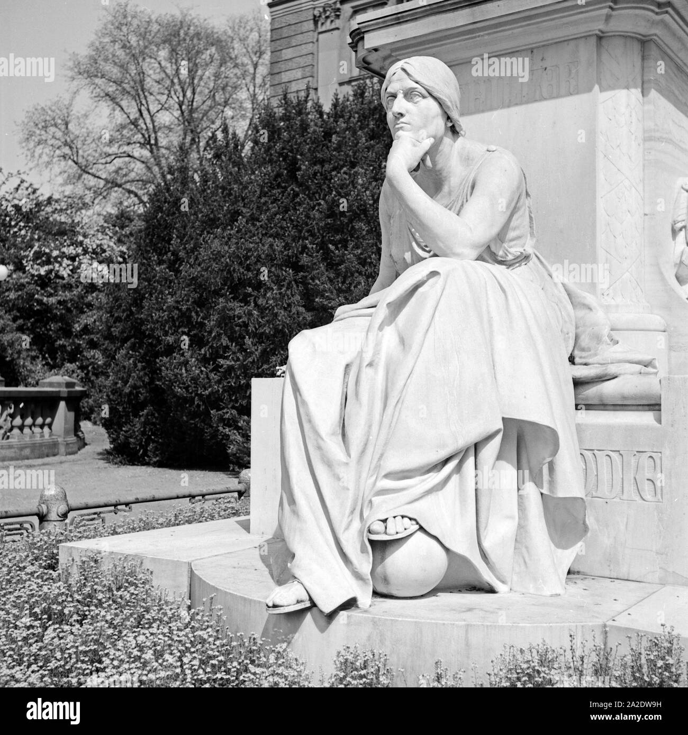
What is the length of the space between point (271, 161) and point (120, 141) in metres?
13.6

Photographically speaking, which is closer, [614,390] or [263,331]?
[614,390]

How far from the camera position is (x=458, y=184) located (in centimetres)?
421

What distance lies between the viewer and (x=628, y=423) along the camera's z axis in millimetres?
3883

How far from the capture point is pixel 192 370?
628 inches

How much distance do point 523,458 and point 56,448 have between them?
18318mm

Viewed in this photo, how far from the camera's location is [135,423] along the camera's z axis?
1784 centimetres

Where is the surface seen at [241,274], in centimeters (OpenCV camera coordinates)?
(-188, -171, 1595)

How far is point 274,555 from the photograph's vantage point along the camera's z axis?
4.17m

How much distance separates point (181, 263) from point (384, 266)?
13.0m

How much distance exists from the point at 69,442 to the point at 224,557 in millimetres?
17384

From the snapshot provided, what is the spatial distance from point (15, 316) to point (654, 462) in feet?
95.5

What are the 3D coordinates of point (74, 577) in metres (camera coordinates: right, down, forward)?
(-1.36, 1.06, 4.41)

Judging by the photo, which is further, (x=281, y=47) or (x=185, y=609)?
(x=281, y=47)

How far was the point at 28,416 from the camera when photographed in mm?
20234

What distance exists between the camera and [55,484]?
1488cm

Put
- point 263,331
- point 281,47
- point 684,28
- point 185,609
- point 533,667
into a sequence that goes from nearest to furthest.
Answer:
point 533,667 < point 185,609 < point 684,28 < point 263,331 < point 281,47

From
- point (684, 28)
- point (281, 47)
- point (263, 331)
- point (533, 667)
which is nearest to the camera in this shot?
point (533, 667)

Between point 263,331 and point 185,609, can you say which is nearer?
point 185,609

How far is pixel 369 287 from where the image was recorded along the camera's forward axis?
598 inches

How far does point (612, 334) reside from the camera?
434 centimetres

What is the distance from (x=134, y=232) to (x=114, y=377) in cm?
305

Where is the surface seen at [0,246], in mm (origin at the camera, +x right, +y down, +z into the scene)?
(-11899, -4211, 30250)
